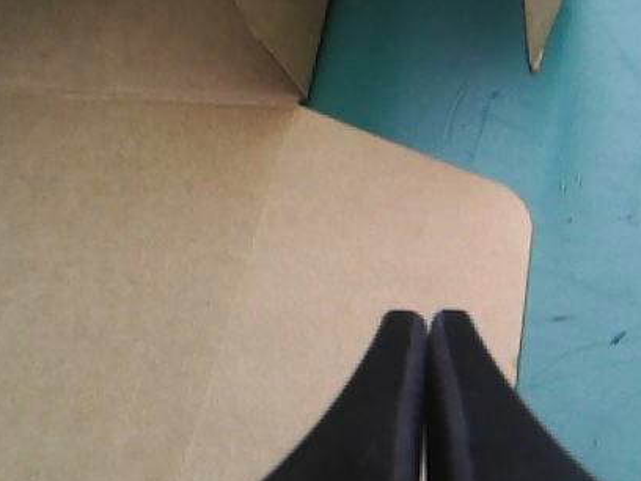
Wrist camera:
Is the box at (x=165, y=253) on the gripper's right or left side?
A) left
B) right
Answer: A
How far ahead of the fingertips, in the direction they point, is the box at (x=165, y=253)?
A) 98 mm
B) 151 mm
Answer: B
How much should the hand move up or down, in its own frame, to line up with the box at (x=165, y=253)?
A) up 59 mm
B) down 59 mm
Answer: B
